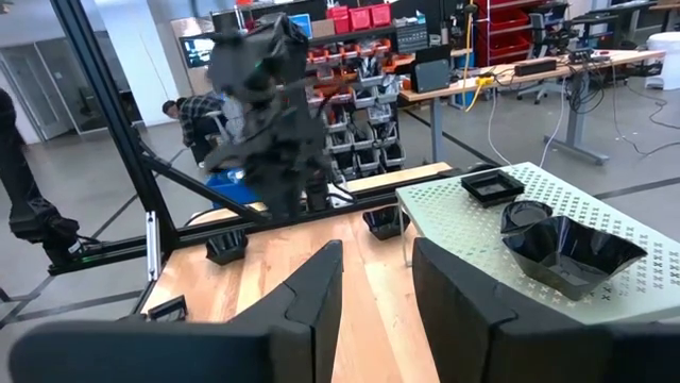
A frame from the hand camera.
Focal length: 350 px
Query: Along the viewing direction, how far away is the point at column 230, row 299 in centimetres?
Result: 61 cm.
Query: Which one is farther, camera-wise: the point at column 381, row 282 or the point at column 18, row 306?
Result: The point at column 18, row 306.
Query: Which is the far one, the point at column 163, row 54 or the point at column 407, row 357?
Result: The point at column 163, row 54.
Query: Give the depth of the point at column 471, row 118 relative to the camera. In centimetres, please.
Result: 395 cm.
